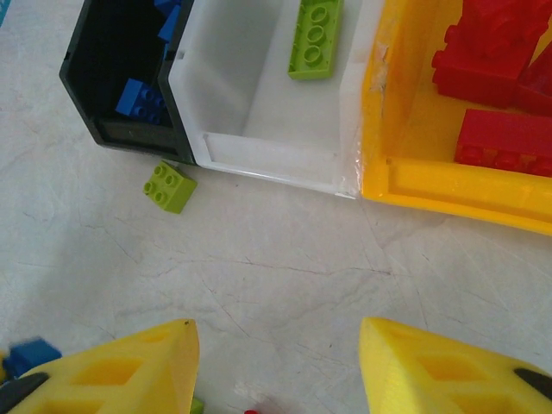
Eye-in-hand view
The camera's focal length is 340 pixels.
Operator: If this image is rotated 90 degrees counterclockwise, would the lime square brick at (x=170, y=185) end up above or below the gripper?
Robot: below
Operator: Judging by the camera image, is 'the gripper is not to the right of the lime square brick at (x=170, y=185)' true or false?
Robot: false
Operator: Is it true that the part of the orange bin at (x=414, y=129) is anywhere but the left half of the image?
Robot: yes
